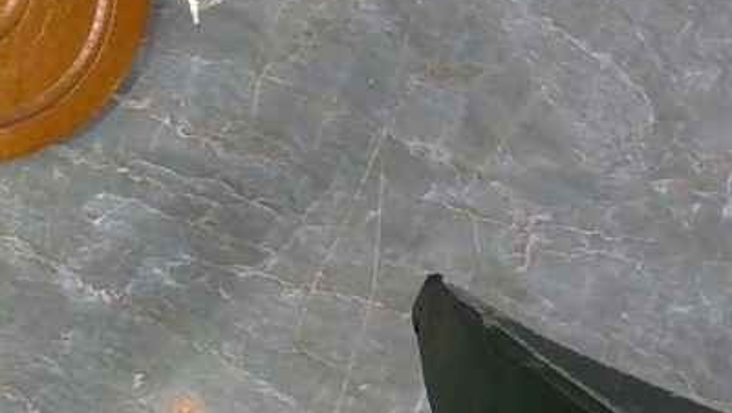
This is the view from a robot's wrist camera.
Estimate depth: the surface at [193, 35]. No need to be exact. ~248mm
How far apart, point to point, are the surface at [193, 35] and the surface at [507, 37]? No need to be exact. ~110mm
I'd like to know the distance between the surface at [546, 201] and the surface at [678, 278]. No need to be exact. ~68mm
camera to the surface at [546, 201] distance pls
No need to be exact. ~308mm
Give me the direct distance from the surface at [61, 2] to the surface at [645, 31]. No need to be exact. ~206mm
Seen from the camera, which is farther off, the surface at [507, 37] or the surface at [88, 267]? the surface at [507, 37]
